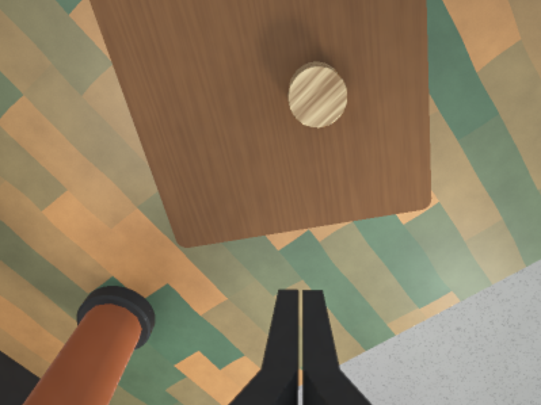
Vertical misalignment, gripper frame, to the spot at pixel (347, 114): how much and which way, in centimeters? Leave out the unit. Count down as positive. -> -0.4
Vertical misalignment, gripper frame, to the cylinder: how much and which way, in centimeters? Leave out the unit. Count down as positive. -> -2.6
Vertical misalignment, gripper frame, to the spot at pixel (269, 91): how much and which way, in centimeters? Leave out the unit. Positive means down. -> -2.5
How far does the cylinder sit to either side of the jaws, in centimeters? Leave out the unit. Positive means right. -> 1.4
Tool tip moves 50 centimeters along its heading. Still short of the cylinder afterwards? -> no
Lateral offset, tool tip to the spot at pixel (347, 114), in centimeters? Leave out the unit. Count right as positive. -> 4.6
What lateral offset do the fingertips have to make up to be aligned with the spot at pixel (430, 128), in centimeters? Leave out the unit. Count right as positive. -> 13.0
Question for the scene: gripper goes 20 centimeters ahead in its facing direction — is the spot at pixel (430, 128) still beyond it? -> yes
